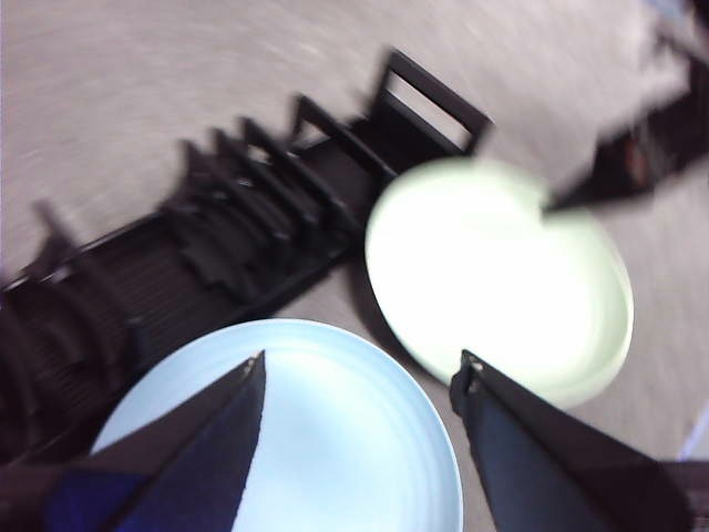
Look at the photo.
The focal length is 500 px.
Tell me which way the green plate at pixel [500, 278] should move sideways to be centred in the frame.

left

From the blue plate at pixel [320, 432], which vertical direction in the image leads to the black plate rack at pixel [222, 255]? Say up or down.

up

To get to the blue plate at pixel [320, 432] in this view, which way must the green plate at pixel [500, 278] slide, left or right?

left

Keeping the black plate rack at pixel [222, 255] where it is, which way must the green plate at pixel [500, 278] be moved to reach it, right or left?

left

If someone slid the blue plate at pixel [320, 432] over to the green plate at pixel [500, 278], would it travel up or down in the frame?

up

Will moving the gripper forward by 18 inches undershoot the green plate at pixel [500, 278] at the fingertips? Answer yes or no.

No.

